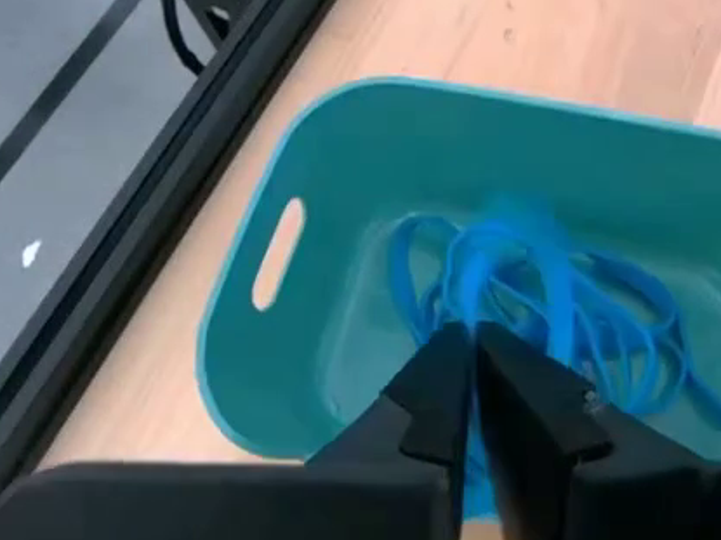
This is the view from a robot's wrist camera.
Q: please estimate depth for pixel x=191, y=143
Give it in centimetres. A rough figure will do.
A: 21 centimetres
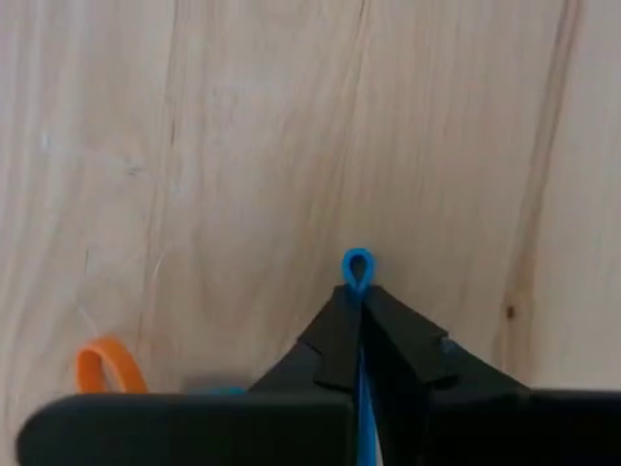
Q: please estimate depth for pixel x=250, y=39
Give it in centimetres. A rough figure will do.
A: 10 centimetres
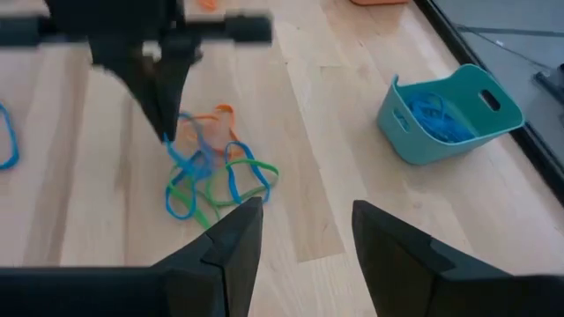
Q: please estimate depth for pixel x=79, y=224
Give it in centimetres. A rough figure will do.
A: 23 centimetres
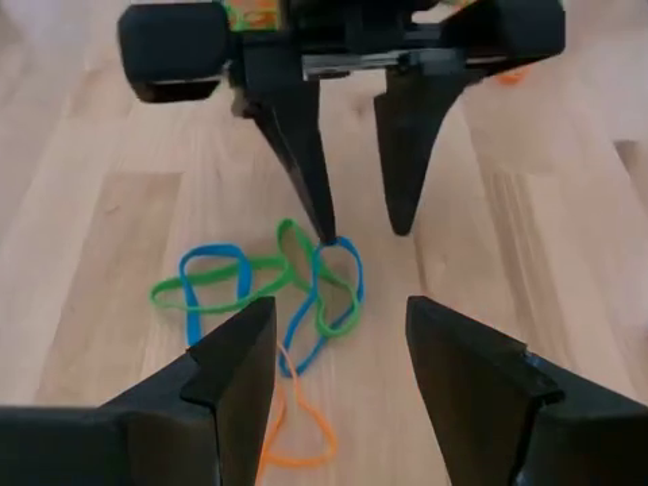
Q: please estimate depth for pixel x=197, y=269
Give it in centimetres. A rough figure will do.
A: 23 centimetres
